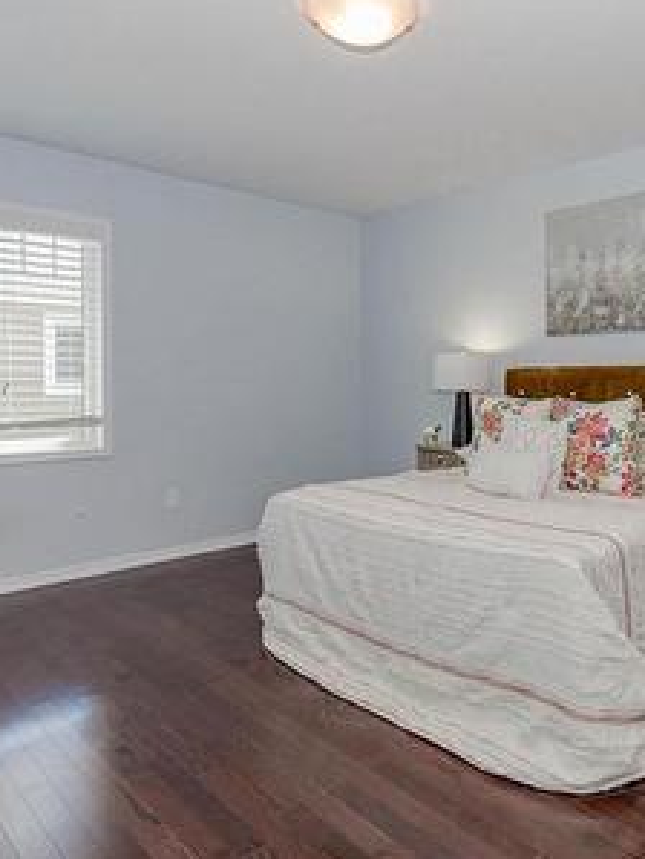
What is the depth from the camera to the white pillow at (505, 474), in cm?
294.7
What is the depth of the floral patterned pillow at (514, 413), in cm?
344.9
